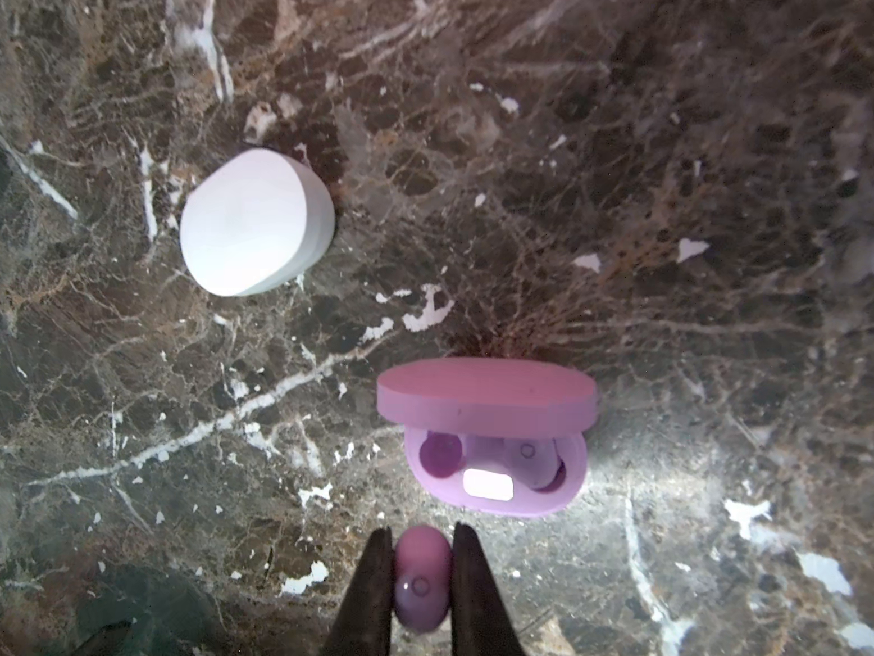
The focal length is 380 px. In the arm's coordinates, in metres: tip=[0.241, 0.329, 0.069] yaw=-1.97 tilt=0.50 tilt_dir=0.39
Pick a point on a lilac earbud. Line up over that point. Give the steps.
Lilac earbud: pixel (532, 460)
Spot straight below the gripper: (453, 476)
Error right in the image ≈ 0.026 m
Error up in the image ≈ 0.011 m
Image right, in the arm's axes = (cos(yaw), sin(yaw)) = (cos(-1.97), sin(-1.97)) = (-0.389, -0.921)
Image up, in the arm's axes = (-sin(yaw), cos(yaw)) = (0.921, -0.389)
Move = error right × image right + error up × image up = 0.026 × (-0.389, -0.921) + 0.011 × (0.921, -0.389) = (0.000, -0.028) m
New position = tip + move = (0.241, 0.329) + (0.000, -0.028) = (0.241, 0.301) m
Length of the move = √(0.000² + (-0.028)²) = 0.028 m
Already lined up (within 0.02 m)? 0.028 ≥ 0.02, so no
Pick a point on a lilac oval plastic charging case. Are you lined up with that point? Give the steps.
Lilac oval plastic charging case: pixel (495, 418)
Spot straight below the gripper: (453, 476)
Error right in the image ≈ 0.019 m
Error up in the image ≈ 0.032 m
Image right, in the arm's axes = (cos(yaw), sin(yaw)) = (cos(-1.97), sin(-1.97)) = (-0.389, -0.921)
Image up, in the arm's axes = (-sin(yaw), cos(yaw)) = (0.921, -0.389)
Move = error right × image right + error up × image up = 0.019 × (-0.389, -0.921) + 0.032 × (0.921, -0.389) = (0.022, -0.030) m
New position = tip + move = (0.241, 0.329) + (0.022, -0.030) = (0.263, 0.299) m
Length of the move = √(0.022² + (-0.030)²) = 0.037 m
Lined up (within 0.02 m)? 0.037 ≥ 0.02, so no
